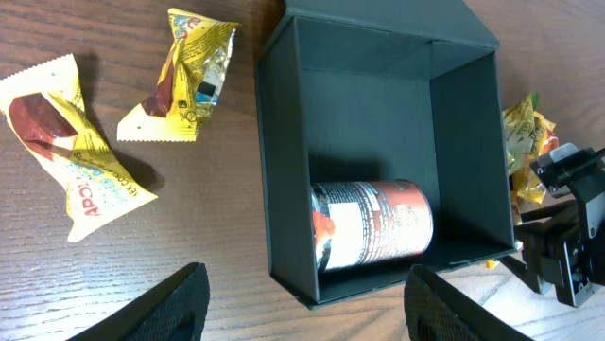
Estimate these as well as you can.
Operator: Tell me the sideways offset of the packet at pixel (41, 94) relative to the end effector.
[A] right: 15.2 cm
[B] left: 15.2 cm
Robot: [B]
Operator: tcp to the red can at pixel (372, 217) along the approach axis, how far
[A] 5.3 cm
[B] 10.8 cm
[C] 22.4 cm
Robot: [B]
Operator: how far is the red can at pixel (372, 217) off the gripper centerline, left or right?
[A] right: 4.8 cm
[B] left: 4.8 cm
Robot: [A]
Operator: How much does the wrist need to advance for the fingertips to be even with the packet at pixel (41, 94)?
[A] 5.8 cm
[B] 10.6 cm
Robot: [B]
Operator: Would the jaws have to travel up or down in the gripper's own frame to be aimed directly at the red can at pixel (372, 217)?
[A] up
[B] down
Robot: [B]
